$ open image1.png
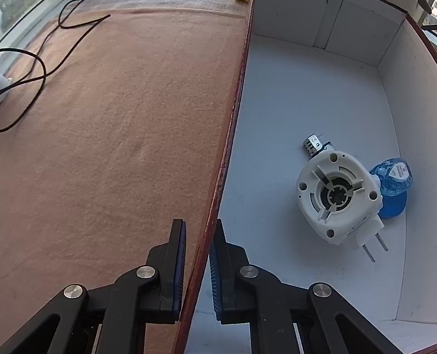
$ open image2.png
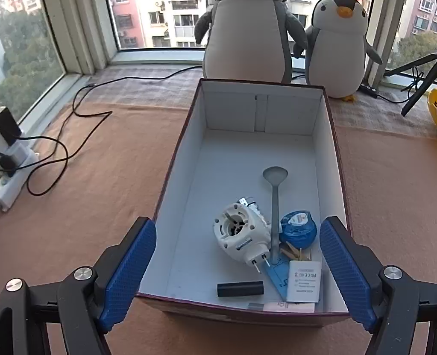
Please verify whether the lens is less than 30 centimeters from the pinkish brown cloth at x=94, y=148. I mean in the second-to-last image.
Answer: yes
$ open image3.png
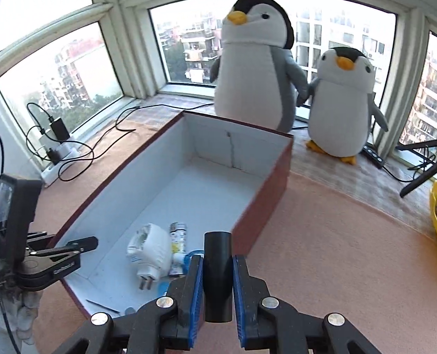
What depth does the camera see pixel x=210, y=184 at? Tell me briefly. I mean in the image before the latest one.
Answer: The distance from the camera to pixel x=210, y=184 is 38.0 centimeters.
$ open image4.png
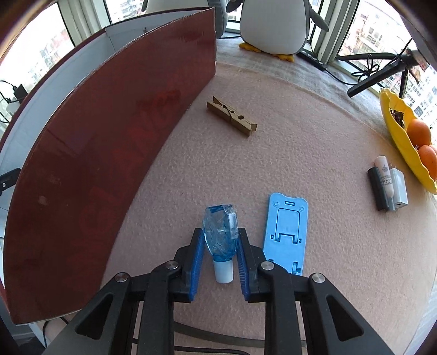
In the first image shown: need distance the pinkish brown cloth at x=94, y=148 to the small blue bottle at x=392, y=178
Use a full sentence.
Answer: From the pinkish brown cloth at x=94, y=148 to the small blue bottle at x=392, y=178 it is 25.8 centimeters.
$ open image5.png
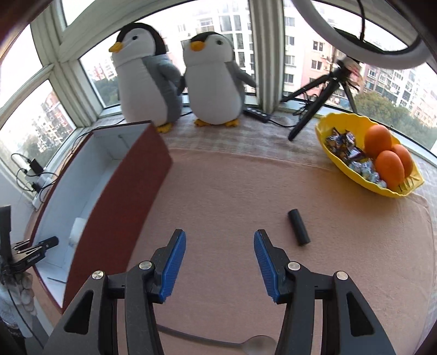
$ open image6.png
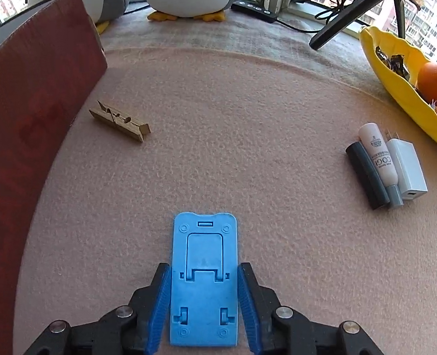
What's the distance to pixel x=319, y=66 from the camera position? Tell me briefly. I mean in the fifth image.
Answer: The depth at pixel x=319, y=66 is 26.1 centimeters.
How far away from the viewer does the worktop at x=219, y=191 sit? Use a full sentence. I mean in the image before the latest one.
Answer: The worktop at x=219, y=191 appears at a camera distance of 26.7 centimeters.
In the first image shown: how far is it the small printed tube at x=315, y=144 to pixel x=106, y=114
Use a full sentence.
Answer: The distance separating the small printed tube at x=315, y=144 and pixel x=106, y=114 is roughly 19.3 centimeters.
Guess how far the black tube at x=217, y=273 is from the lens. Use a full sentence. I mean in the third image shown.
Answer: The estimated depth of the black tube at x=217, y=273 from the camera is 10.3 centimeters.
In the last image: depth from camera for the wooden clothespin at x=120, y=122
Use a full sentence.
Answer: Measured from the camera, the wooden clothespin at x=120, y=122 is 15.0 centimeters away.
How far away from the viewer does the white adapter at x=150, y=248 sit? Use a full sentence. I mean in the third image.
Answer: Seen from the camera, the white adapter at x=150, y=248 lies at a depth of 22.9 centimeters.
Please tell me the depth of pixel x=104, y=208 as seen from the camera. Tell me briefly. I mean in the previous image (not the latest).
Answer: Measured from the camera, pixel x=104, y=208 is 17.1 centimeters away.
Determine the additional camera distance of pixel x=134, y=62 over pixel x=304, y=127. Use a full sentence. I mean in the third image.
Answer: The depth offset of pixel x=134, y=62 relative to pixel x=304, y=127 is 12.7 centimeters.
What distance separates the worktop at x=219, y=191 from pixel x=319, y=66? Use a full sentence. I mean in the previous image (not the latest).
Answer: The segment joining the worktop at x=219, y=191 and pixel x=319, y=66 has a length of 37.6 centimeters.
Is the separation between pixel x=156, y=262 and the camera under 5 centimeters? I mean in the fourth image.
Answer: no
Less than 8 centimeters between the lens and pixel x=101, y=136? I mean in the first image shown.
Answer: no
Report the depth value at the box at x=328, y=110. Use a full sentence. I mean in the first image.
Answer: Seen from the camera, the box at x=328, y=110 lies at a depth of 21.4 centimeters.
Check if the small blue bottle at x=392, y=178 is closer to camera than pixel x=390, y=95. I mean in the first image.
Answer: yes
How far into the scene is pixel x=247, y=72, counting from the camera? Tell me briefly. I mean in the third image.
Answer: From the lens, pixel x=247, y=72 is about 36.1 centimeters away.
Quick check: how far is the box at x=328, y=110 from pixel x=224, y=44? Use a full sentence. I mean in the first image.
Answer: The actual distance between the box at x=328, y=110 and pixel x=224, y=44 is close to 13.9 centimeters.
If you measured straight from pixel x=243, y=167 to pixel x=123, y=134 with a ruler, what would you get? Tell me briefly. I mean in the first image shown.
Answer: distance from pixel x=243, y=167 to pixel x=123, y=134 is roughly 10.9 centimeters
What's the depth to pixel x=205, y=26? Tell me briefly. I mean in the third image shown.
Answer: The range from the camera to pixel x=205, y=26 is 47.2 centimeters.
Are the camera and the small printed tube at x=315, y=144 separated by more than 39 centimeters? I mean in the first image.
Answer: no
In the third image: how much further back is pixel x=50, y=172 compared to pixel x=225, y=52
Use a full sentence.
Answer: From the camera, pixel x=50, y=172 is more distant than pixel x=225, y=52 by 6.9 centimeters.
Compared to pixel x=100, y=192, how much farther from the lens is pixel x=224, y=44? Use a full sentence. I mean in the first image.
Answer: Seen from the camera, pixel x=224, y=44 lies further off than pixel x=100, y=192 by about 6.8 centimeters.
